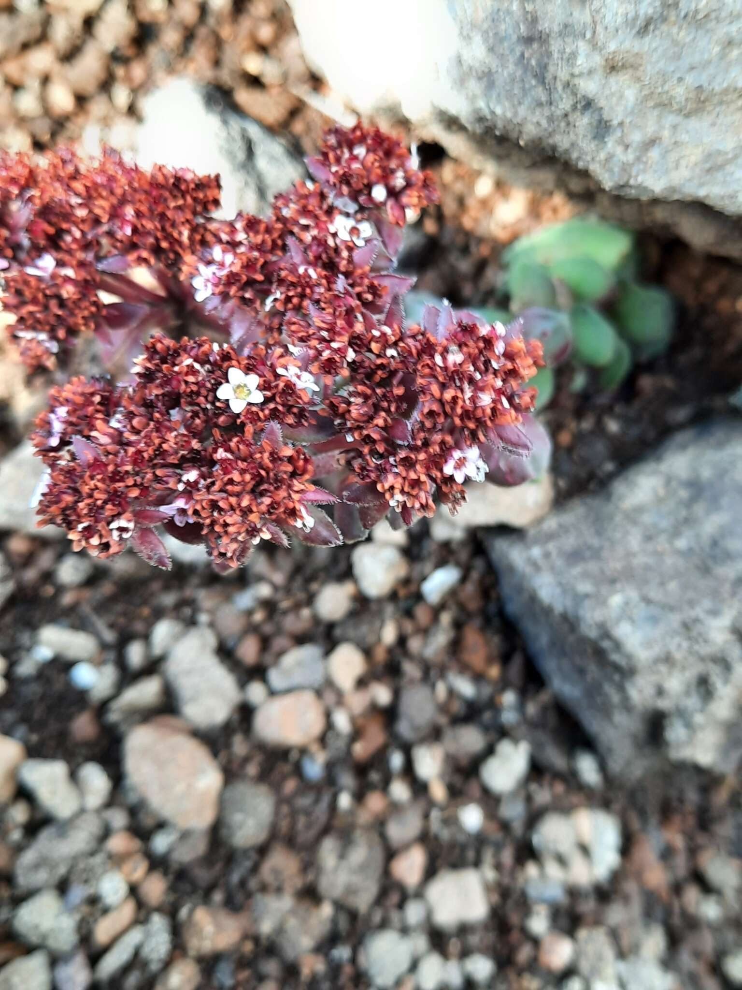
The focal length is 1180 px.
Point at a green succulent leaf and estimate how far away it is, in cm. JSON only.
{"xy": [575, 244], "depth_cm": 28.7}
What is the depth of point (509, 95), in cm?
24.6
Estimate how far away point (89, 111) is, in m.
0.301
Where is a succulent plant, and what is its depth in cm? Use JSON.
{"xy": [586, 302], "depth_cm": 28.7}
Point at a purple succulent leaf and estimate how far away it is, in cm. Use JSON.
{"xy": [545, 332], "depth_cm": 26.3}
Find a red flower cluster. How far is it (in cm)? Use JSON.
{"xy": [257, 361], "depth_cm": 21.4}
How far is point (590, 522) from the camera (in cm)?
27.6
